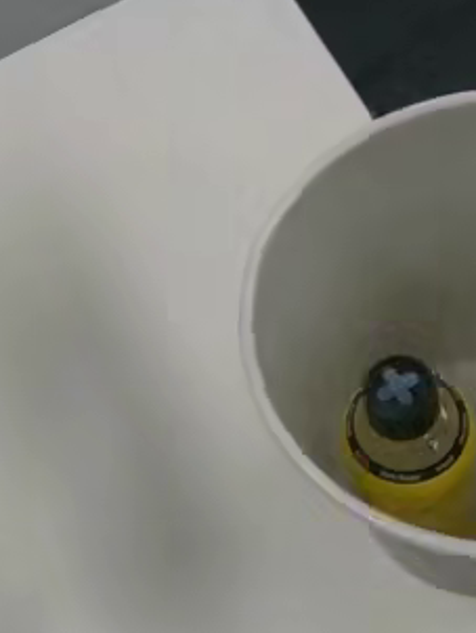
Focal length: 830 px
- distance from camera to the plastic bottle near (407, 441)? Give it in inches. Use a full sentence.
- The z-distance from the camera to the plastic bottle near (407, 441) is 13.5 in.
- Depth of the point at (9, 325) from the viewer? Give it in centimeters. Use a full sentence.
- The point at (9, 325) has a depth from the camera of 66.4 cm.
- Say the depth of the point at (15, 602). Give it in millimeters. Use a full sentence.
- The point at (15, 602) sits 547 mm from the camera.
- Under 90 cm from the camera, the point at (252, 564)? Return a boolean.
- true
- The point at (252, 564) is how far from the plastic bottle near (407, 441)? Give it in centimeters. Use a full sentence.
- Between the plastic bottle near (407, 441) and the point at (252, 564), the distance is 22.0 cm.
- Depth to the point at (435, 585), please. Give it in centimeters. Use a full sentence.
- The point at (435, 585) is at a depth of 48.0 cm.
